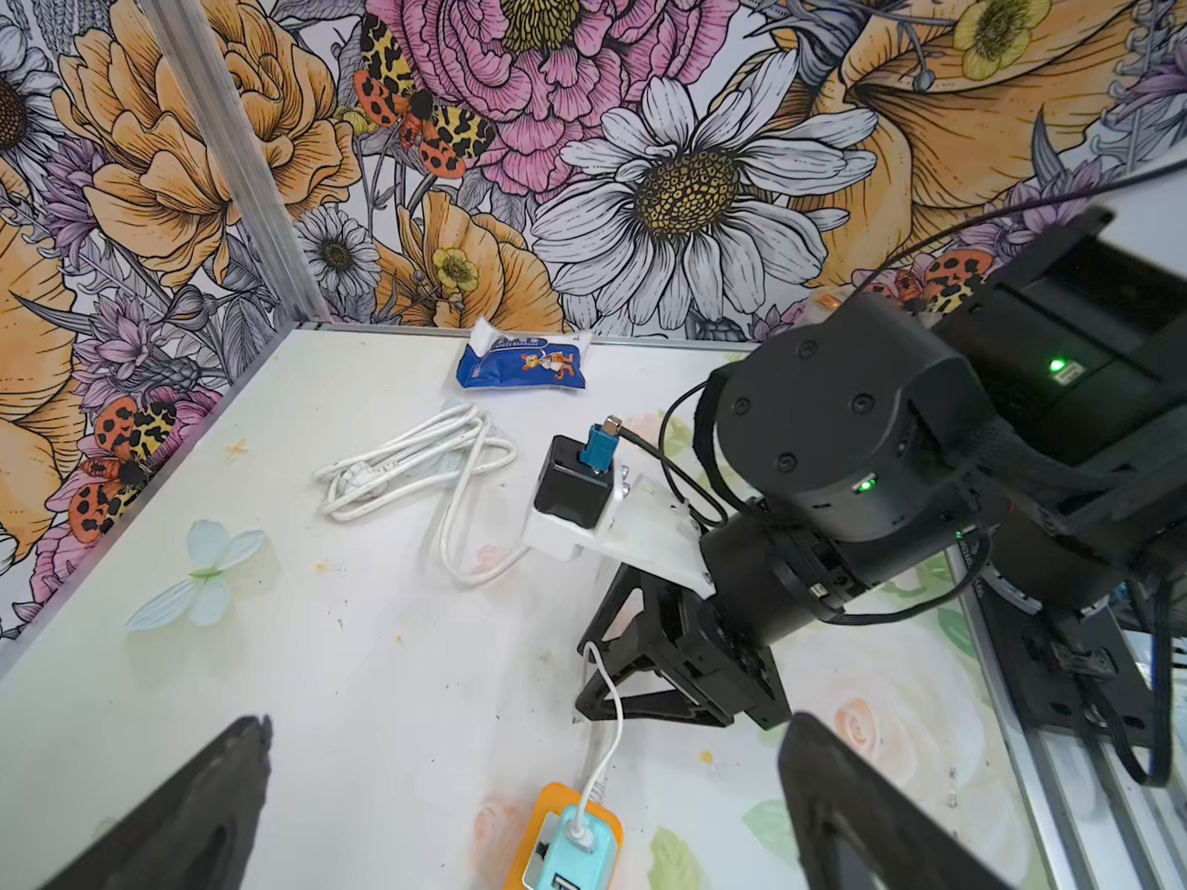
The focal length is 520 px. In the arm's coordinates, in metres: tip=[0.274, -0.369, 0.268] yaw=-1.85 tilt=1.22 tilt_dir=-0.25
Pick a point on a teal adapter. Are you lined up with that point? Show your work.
Teal adapter: at (571, 877)
Spot straight below the gripper: (572, 880)
Gap right in the image: about -0.001 m
Gap up in the image: about 0.001 m
Image right, in the arm's axes = (cos(yaw), sin(yaw)) = (cos(-1.85), sin(-1.85)) = (-0.276, -0.961)
Image up, in the arm's axes = (-sin(yaw), cos(yaw)) = (0.961, -0.276)
Move = gap right * image right + gap up * image up = -0.001 * (-0.276, -0.961) + 0.001 * (0.961, -0.276) = (0.001, 0.001) m
Goal = tip + move = (0.274, -0.369) + (0.001, 0.001) = (0.275, -0.368) m
Distance to move = sqrt(0.001^2 + 0.001^2) = 0.001 m
Lined up (within 0.02 m)? 0.001 < 0.02, so yes
